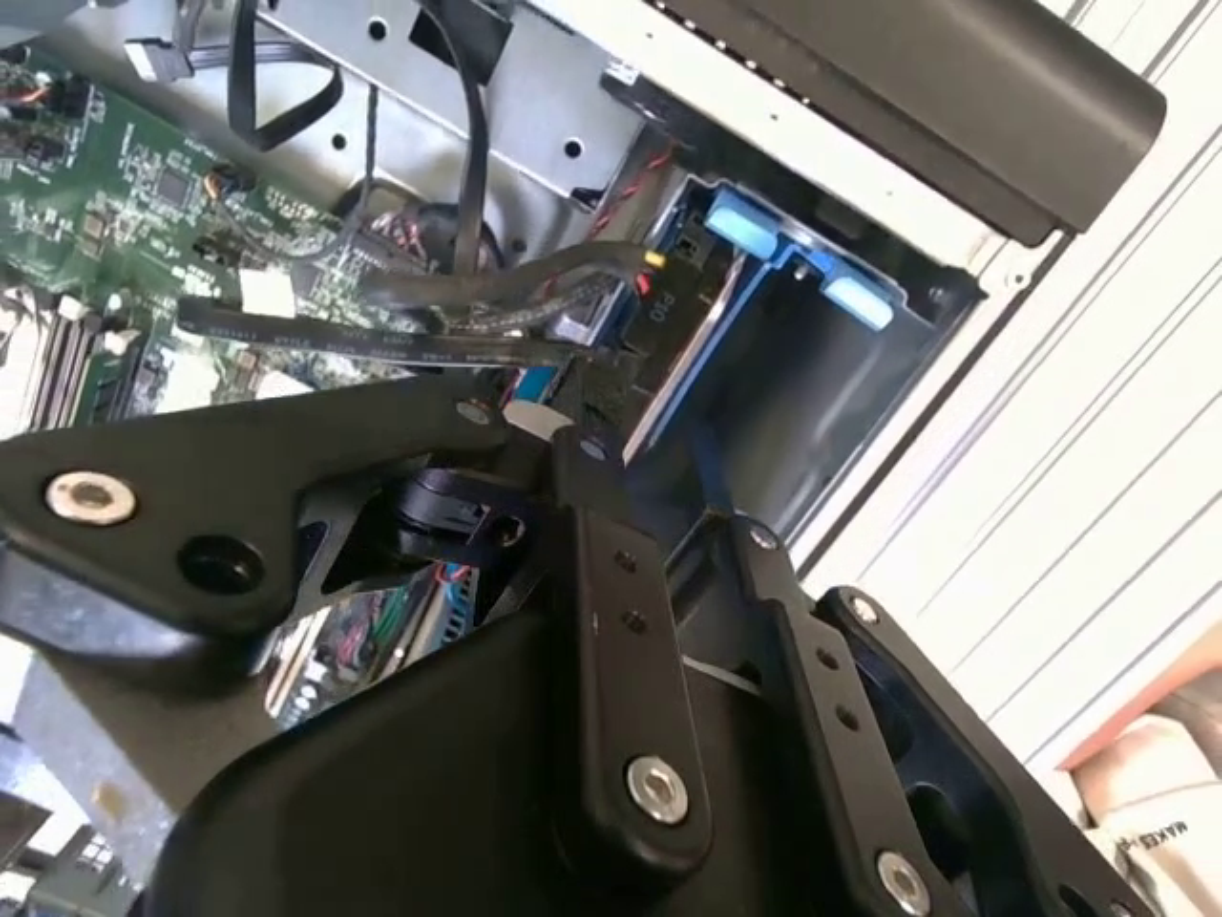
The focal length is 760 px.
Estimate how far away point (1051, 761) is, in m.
0.43
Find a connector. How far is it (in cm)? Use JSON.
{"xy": [159, 62], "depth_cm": 27.6}
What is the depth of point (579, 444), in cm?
12.2
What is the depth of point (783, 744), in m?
0.08
